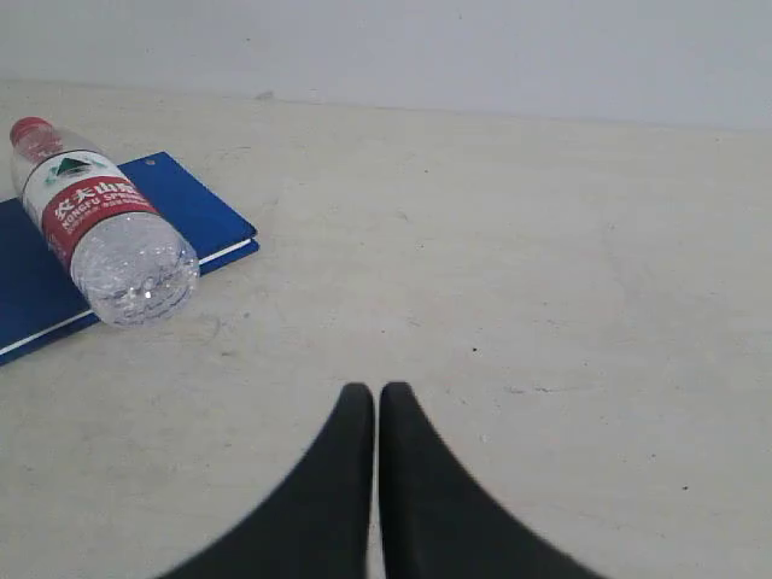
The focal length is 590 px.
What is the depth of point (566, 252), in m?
0.44
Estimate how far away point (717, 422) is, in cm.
32.1
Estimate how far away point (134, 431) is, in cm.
31.5
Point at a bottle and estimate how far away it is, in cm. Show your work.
Location: (106, 226)
Opposite edges: (54, 255), (130, 182)
Size in the image = sqrt((130 - 54)^2 + (255 - 182)^2) = 105 px
Physical size: about 6.0 cm
Depth = focal length * physical size / size in the image = 590 * 6.0 / 105 = 33.7 cm
